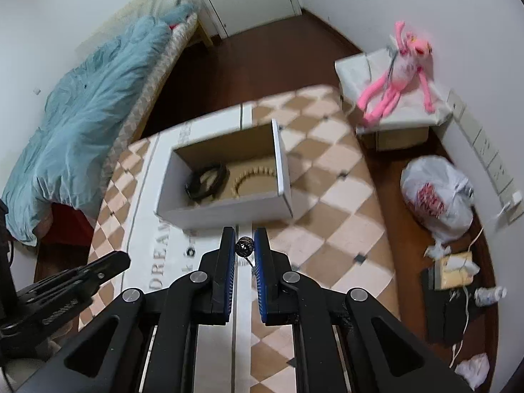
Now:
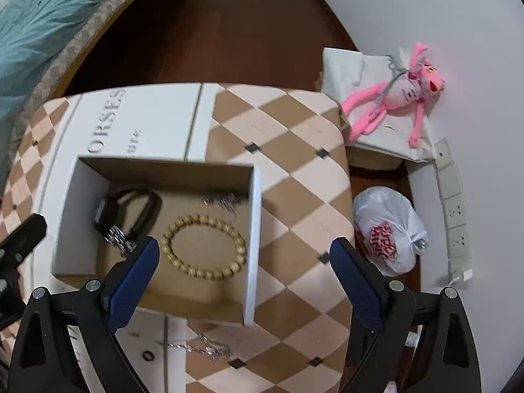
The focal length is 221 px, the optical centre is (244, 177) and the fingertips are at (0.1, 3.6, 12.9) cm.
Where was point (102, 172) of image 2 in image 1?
[189, 162]
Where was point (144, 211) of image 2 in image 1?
[218, 174]
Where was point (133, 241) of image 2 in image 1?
[212, 195]
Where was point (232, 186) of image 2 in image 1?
[268, 146]
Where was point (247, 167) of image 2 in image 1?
[269, 123]
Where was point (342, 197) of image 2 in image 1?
[346, 138]
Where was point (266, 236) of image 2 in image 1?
[297, 172]
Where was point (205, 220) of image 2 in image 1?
[257, 170]
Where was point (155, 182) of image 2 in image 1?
[223, 159]
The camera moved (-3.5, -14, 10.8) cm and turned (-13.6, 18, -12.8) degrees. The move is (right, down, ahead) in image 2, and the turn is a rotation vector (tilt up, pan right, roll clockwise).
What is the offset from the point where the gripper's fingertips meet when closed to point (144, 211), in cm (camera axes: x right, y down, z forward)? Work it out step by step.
Same point in image 1: (218, 174)
Lens distortion: small
Without the rotation = (218, 174) rotated by (13.6, -18, 12.8) degrees = (148, 102)
Disparity in y = 102 - 211 = -109 px
Pixels from centre = 102 - 177 = -75 px
Depth = (focal length · move down - pixels from centre · move ahead) / disparity = (221 · (-14) - (-75) · 10.8) / (-109) = (-3094 - (-810)) / (-109) = -2284 / (-109) = 21.0 cm
Right of the camera ≈ -10.3 cm
Down from the camera ≈ 3.4 cm
Offset = (right, down, depth) - fingertips = (-10.3, 3.4, 21.0) - (0.1, 3.6, 12.9) = (-10.4, -0.2, 8.1) cm
Is that point where the fingertips would close? no
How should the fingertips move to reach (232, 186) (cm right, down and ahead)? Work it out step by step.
Same point in image 1: (268, 146)
Lens distortion: small
Without the rotation = (268, 146) rotated by (13.6, -18, 12.8) degrees = (210, 88)
Disparity in y = 88 - 186 = -98 px
Pixels from centre = 88 - 177 = -89 px
Depth = (focal length · move down - pixels from centre · move ahead) / disparity = (221 · (-14) - (-89) · 10.8) / (-98) = (-3094 - (-961.2)) / (-98) = -2132.8 / (-98) = 21.8 cm
Right of the camera = (x - centre x) · depth / focal length = (232 - 244) · 21.8 / 221 = -1.2 cm
Down from the camera = (y - centre y) · depth / focal length = (186 - 177) · 21.8 / 221 = 0.9 cm
Offset = (right, down, depth) - fingertips = (-1.2, 0.9, 21.8) - (0.1, 3.6, 12.9) = (-1.3, -2.7, 8.9) cm
Is that point where the fingertips would close? no
